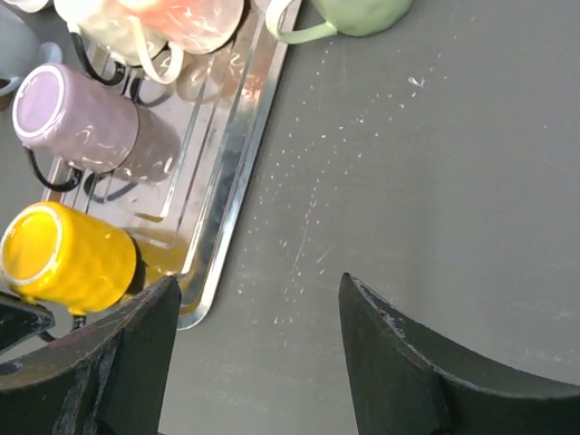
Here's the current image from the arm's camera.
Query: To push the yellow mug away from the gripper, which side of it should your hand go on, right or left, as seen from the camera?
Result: right
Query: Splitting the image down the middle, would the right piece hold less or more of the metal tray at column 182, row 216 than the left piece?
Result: less
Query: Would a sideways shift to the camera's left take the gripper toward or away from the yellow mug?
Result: toward
